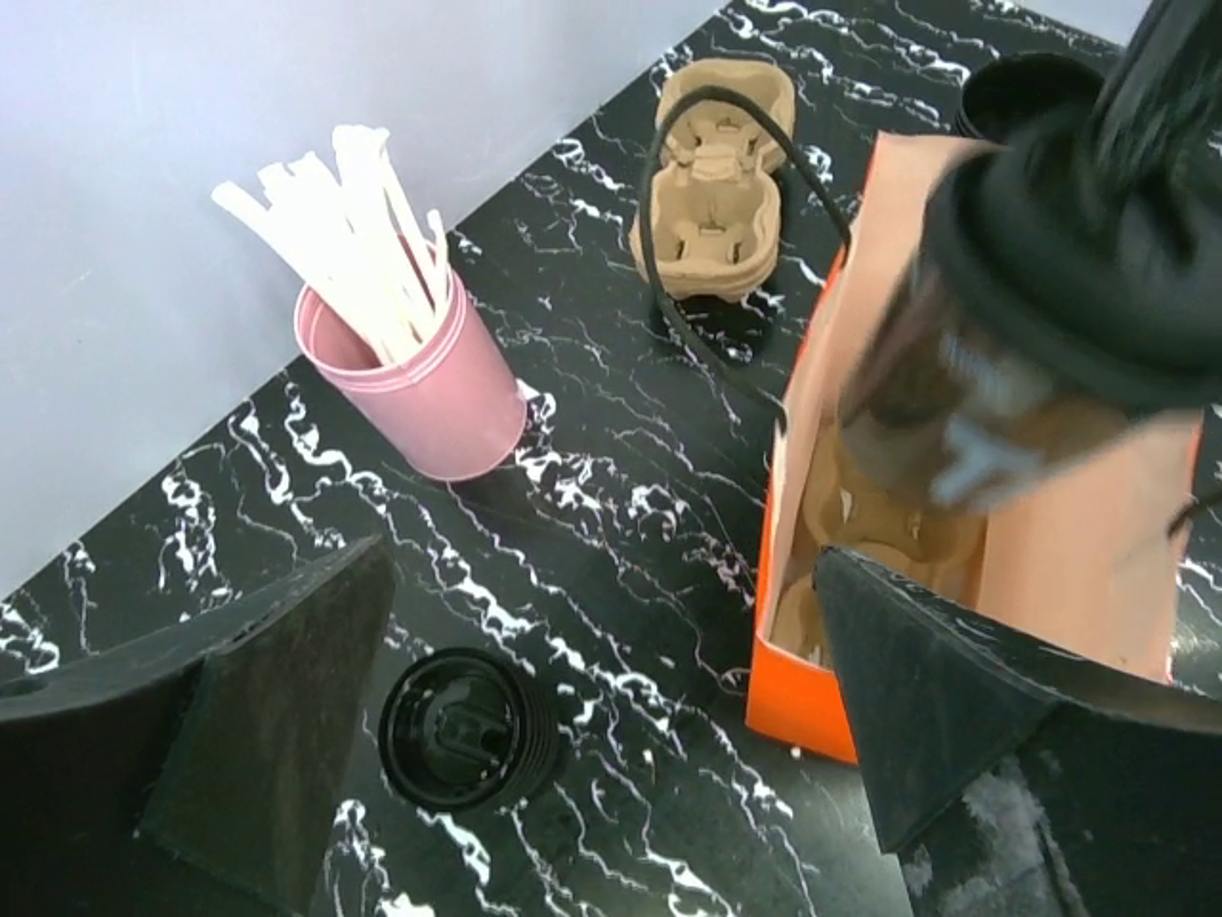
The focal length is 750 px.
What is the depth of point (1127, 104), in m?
0.174
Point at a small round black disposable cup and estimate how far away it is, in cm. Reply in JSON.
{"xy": [468, 734], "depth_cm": 42.5}
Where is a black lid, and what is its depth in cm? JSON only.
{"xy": [1114, 310], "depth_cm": 15.6}
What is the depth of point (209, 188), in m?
0.504
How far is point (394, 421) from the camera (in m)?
0.485
